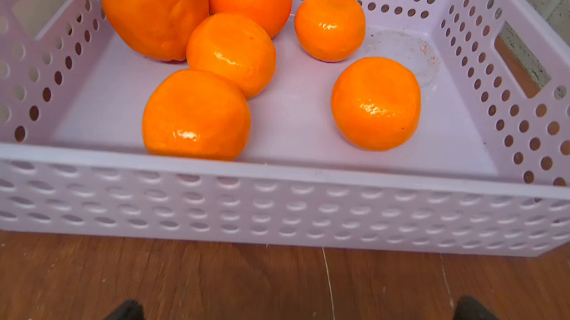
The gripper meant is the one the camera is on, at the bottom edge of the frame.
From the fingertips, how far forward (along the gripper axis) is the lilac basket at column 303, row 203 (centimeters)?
3.6
